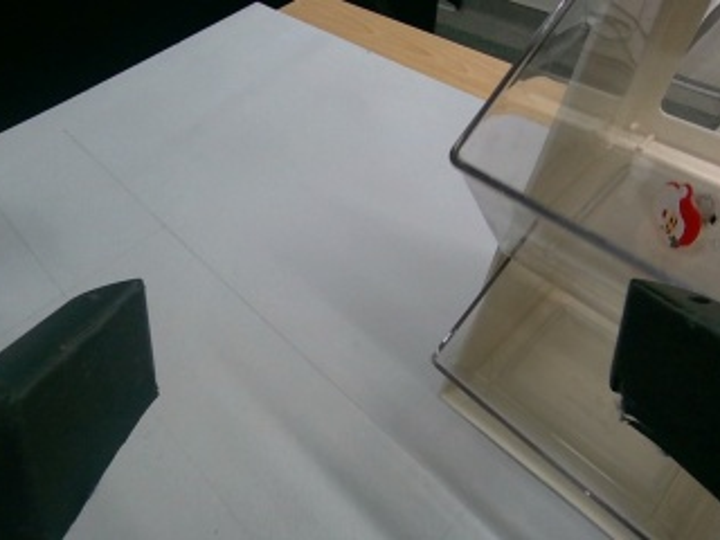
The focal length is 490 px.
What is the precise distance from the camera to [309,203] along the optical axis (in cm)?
40.3

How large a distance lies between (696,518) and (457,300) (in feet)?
0.56

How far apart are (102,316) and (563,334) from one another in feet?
0.98

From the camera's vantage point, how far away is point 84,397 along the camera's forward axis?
6.8cm

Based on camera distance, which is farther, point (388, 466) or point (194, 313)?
point (194, 313)

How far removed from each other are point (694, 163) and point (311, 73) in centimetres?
39.1

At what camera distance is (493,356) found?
0.31 m

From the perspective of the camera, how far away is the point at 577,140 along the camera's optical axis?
199mm

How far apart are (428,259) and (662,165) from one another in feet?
0.55

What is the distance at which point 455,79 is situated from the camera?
52.7cm

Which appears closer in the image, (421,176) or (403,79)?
(421,176)

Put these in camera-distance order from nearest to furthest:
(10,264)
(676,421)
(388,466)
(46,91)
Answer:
(676,421), (388,466), (10,264), (46,91)

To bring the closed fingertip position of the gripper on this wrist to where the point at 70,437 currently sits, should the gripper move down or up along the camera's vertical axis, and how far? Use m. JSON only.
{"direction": "down", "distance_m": 0.017}

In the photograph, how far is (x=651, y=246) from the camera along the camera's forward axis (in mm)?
200

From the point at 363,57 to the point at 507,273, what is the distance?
14.90 inches

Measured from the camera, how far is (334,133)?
0.46 metres

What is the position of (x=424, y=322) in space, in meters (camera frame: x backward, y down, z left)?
(-0.330, 0.035, -0.042)

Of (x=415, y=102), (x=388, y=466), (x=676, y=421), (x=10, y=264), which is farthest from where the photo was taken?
(x=415, y=102)

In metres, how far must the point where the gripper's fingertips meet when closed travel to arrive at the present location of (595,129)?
0.15

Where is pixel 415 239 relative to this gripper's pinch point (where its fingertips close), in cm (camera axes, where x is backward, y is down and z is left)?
(-26.2, -3.0, -3.8)

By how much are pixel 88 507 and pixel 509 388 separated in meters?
0.25

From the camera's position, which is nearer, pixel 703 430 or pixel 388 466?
pixel 703 430

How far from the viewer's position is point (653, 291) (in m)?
0.09

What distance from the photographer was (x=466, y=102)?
47.3 centimetres

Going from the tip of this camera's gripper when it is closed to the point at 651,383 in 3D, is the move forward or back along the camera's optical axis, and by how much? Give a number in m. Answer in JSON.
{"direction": "back", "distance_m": 0.026}

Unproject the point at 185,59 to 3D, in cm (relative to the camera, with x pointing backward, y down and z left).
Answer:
(-54.8, -24.1, 20.0)

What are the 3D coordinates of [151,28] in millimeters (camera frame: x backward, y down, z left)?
(-890, -452, 389)
